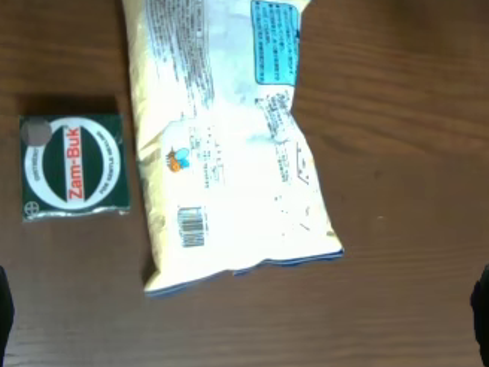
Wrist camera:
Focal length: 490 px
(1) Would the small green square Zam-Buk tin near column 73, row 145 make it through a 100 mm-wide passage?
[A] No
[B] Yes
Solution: B
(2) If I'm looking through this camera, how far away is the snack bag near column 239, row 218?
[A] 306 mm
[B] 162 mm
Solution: A
